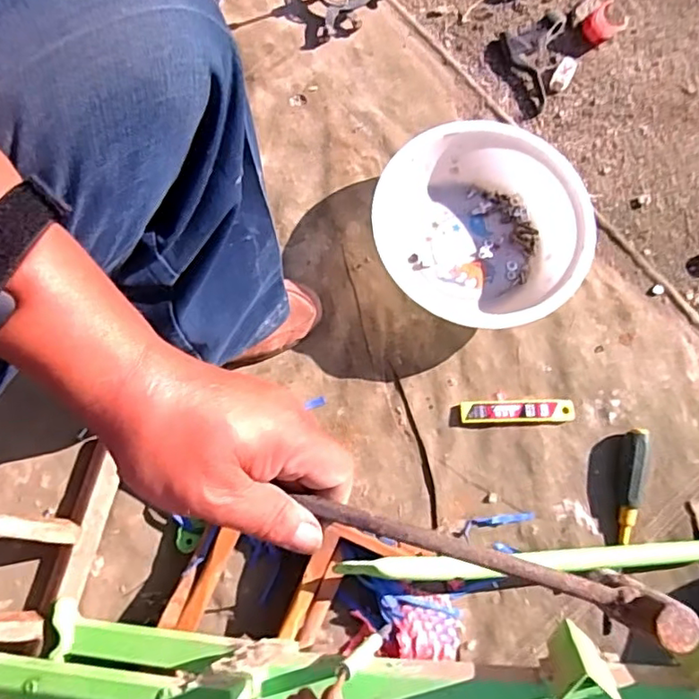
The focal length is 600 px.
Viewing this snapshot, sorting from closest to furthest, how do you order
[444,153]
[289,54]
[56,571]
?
1. [56,571]
2. [444,153]
3. [289,54]

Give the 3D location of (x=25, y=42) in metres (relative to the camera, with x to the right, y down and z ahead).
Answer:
(-0.148, -0.140, 0.272)

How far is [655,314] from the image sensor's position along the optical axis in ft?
2.423

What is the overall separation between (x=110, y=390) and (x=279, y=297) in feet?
1.220

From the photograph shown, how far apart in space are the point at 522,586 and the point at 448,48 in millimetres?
691

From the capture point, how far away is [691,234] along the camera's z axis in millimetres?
762

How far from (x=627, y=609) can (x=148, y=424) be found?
0.789ft

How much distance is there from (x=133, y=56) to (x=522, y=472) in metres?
0.585

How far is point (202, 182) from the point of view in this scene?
0.352 meters

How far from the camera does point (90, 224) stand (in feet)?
1.040

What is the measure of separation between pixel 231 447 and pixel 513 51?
734mm

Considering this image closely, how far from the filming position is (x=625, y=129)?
79.0 centimetres

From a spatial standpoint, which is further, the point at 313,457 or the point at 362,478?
the point at 362,478

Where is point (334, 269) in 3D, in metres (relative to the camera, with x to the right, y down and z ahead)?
(-0.018, -0.100, 0.742)

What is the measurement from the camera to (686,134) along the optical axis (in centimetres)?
78.4

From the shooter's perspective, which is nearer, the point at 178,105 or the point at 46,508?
the point at 178,105

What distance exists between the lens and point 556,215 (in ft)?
2.400

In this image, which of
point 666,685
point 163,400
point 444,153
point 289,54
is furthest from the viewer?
point 289,54

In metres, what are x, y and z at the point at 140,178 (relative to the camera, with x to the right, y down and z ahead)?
(-0.112, -0.091, 0.318)

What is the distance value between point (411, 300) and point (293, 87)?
0.331 meters

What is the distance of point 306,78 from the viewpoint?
0.793m

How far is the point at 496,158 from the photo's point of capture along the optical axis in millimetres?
734
